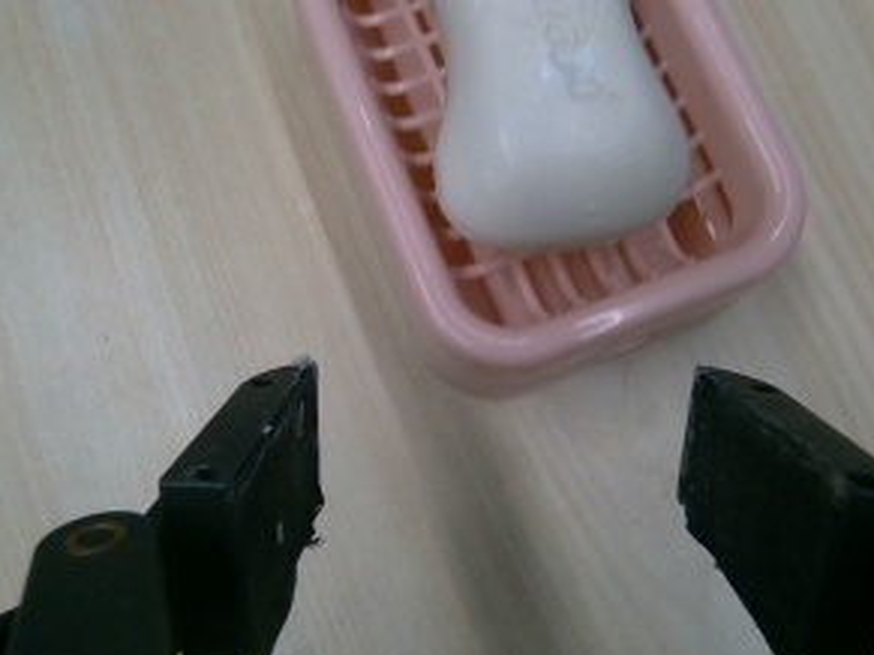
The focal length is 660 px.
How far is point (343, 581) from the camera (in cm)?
15.0
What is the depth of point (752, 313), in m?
0.165
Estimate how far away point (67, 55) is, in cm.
17.5
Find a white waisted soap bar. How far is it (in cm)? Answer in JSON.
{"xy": [563, 151], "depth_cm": 12.2}
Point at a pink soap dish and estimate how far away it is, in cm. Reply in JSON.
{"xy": [590, 304], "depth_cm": 13.2}
